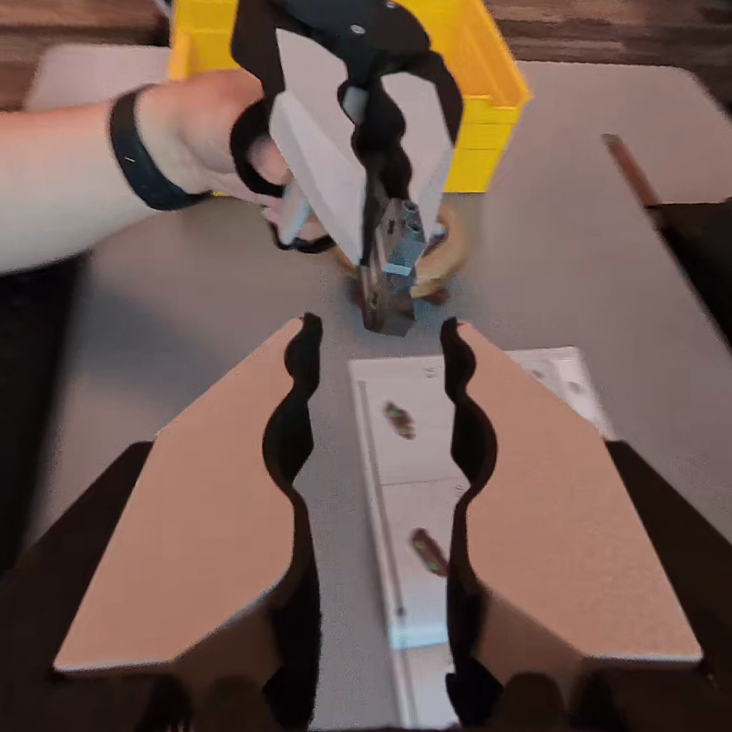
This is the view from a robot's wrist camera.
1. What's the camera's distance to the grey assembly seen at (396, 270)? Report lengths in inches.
6.4 inches
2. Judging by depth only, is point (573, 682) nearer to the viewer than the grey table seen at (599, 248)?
yes
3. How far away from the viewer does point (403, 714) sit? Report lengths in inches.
11.5 inches
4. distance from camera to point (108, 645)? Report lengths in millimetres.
66 millimetres
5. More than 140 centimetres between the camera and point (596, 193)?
no
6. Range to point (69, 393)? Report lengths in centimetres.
39.1 centimetres
